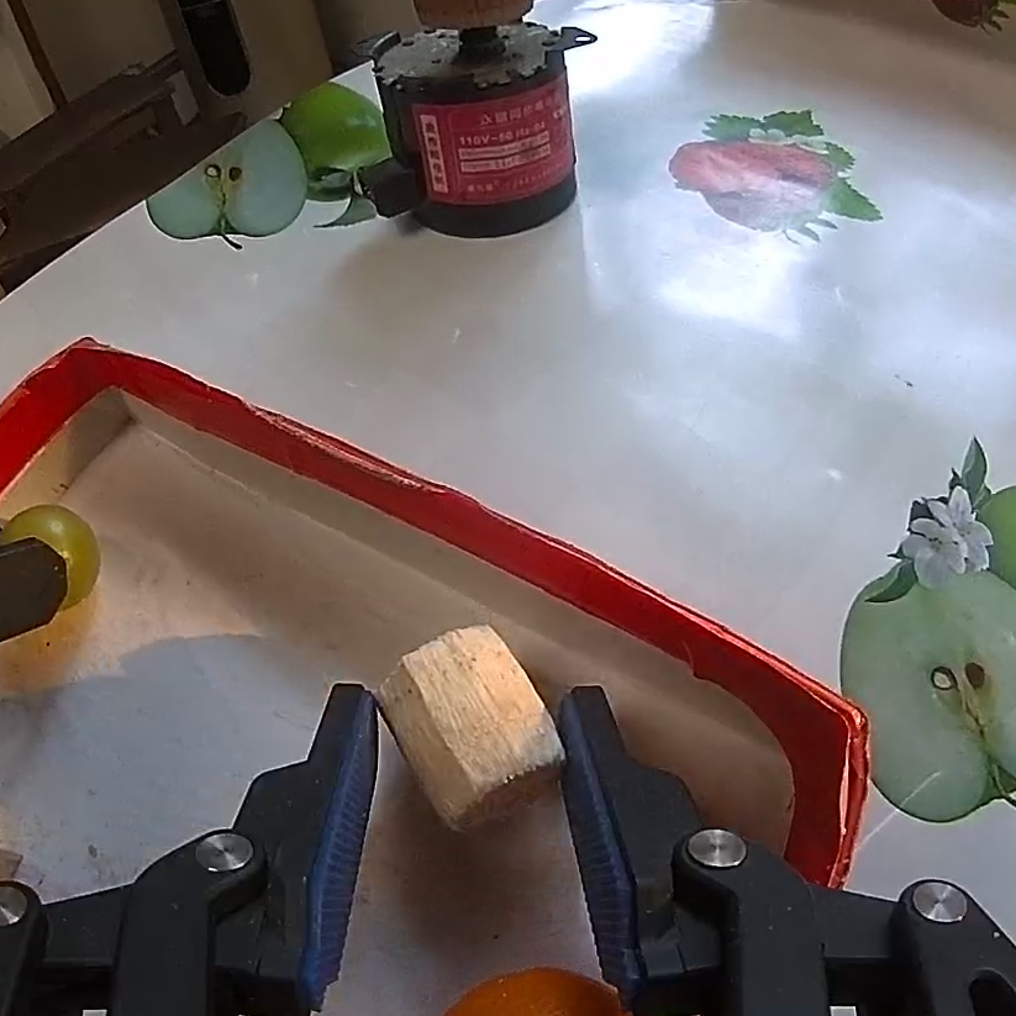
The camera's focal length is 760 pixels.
<question>the small beige chunk at (464, 711), width
In cm, please.</question>
<answer>2.3 centimeters</answer>
<question>what's the real distance the small beige chunk at (464, 711) to the green fruit at (958, 673)
In cm, please.</question>
<answer>10.1 centimeters</answer>
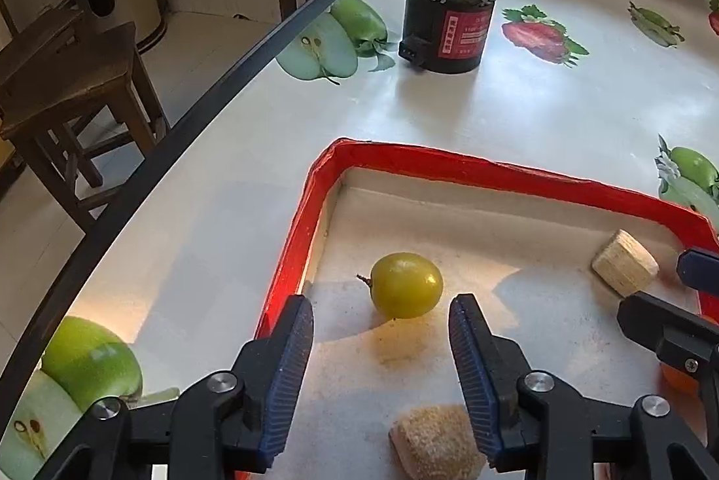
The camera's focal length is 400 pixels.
<question>the yellow-green fruit at (405, 284), width
In cm, please.</question>
<answer>2.7 centimeters</answer>
<question>what's the real distance the wooden stool at (59, 89) to the yellow-green fruit at (405, 284)
In cm, please.</question>
<answer>95.2 centimeters</answer>
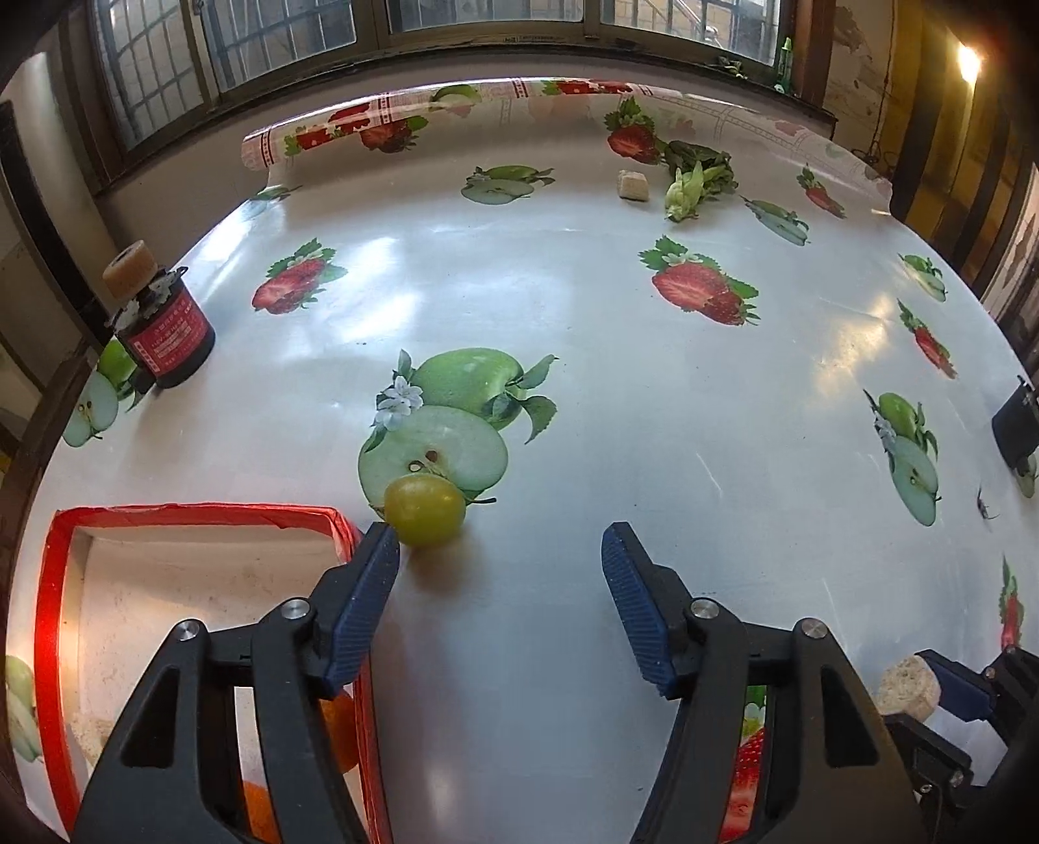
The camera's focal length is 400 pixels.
<question>the small green round fruit at (423, 508), width
In cm, please.</question>
<answer>2.8 centimeters</answer>
<question>what's the real distance the small green round fruit at (423, 508) to the beige cube at (633, 186)
In cm, please.</question>
<answer>29.5 centimeters</answer>
